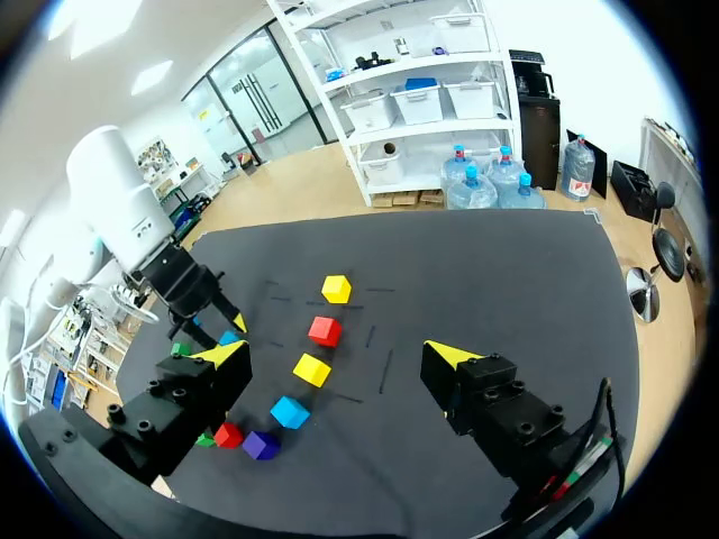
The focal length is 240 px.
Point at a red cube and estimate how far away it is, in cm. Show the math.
Location: (326, 330)
Edge pixels: (311, 326), (340, 336)
Apparent span = √((340 - 311)² + (336 - 326)²) = 31 px
Actual span ≈ 4.1 cm
Depth = focal length · actual span / apparent span = 240 · 4.1 / 31 = 31.7 cm
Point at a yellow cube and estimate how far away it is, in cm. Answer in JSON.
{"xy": [310, 370], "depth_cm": 26.6}
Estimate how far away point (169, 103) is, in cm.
314.1
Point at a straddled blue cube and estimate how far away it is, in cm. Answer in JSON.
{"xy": [288, 410], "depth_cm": 23.6}
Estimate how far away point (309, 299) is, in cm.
38.7
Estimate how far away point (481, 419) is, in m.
0.050
